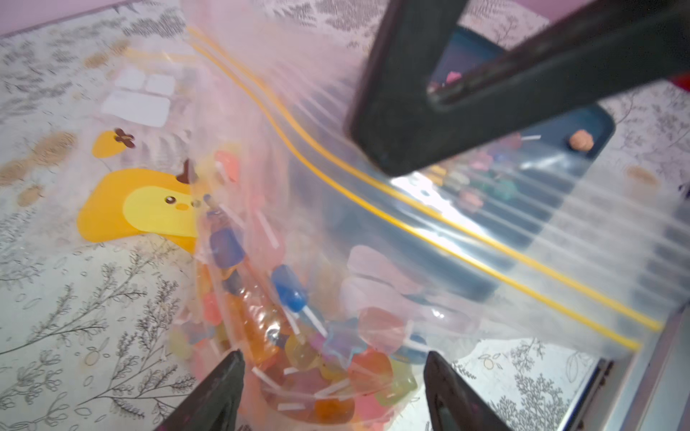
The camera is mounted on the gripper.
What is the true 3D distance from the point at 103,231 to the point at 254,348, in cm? ~17.6 centimeters
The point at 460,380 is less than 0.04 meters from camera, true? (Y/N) N
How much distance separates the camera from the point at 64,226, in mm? Somewhere near 219 millimeters.
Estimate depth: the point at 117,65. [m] Roughly 0.318 meters from the viewpoint.
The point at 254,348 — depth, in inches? The camera is 5.8 inches from the point at 254,348.
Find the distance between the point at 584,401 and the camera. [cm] 18.0 centimeters, roughly.
